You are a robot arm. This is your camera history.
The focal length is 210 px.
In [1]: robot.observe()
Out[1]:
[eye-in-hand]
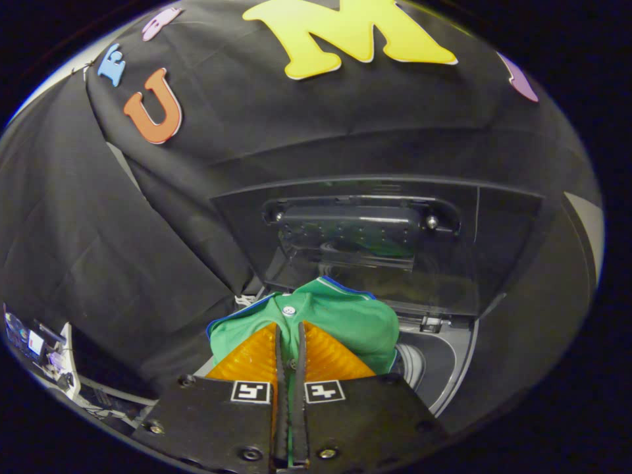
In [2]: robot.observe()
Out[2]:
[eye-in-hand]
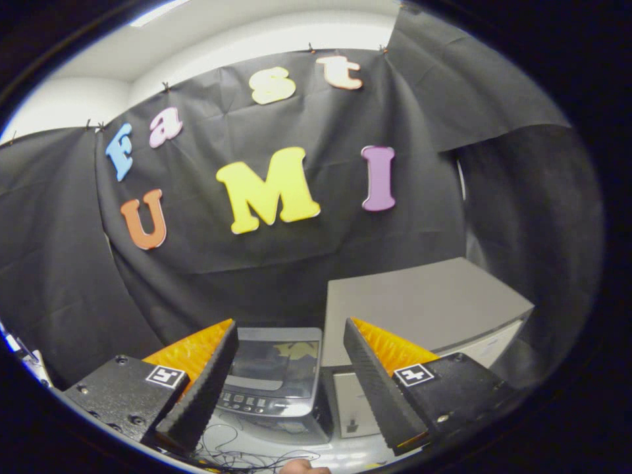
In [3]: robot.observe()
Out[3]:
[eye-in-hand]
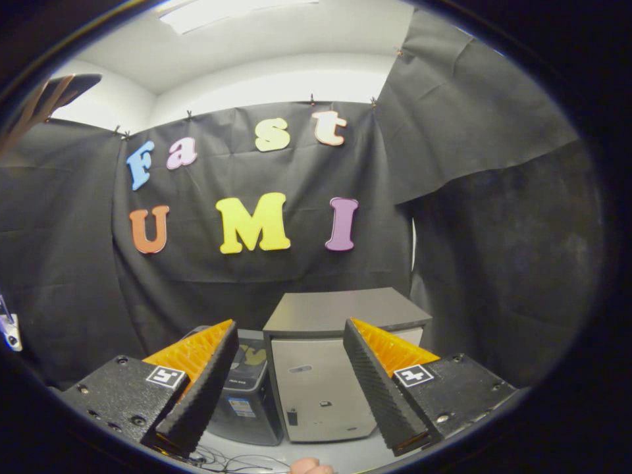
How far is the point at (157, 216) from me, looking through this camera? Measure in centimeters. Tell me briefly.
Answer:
The depth of the point at (157, 216) is 98.9 centimetres.
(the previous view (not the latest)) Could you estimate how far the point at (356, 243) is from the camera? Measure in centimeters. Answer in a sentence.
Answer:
Measured from the camera, the point at (356, 243) is 84.4 centimetres away.
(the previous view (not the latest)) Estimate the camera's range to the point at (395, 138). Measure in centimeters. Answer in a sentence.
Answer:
The point at (395, 138) has a depth from the camera of 74.2 centimetres.
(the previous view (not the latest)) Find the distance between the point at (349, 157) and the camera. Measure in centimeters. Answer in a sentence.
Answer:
By my estimate, the point at (349, 157) is 76.3 centimetres from the camera.
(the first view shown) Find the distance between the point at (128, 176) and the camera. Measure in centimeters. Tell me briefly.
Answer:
The point at (128, 176) sits 59.9 centimetres from the camera.
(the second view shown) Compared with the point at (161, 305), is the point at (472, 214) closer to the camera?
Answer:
Yes.
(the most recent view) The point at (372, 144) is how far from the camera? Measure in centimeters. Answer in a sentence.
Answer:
The range from the camera to the point at (372, 144) is 105.1 centimetres.
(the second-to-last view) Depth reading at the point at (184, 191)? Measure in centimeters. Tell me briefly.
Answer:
The depth of the point at (184, 191) is 78.0 centimetres.
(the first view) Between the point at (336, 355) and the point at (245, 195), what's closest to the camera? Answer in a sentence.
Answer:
Between the point at (336, 355) and the point at (245, 195), the one closer to the camera is the point at (336, 355).
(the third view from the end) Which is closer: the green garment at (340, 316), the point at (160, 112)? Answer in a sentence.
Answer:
Comparing how far the green garment at (340, 316) and the point at (160, 112) are from the camera, the nearer is the green garment at (340, 316).
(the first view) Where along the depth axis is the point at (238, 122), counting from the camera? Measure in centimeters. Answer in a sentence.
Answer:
The point at (238, 122) lies at roughly 45.3 centimetres from the camera.
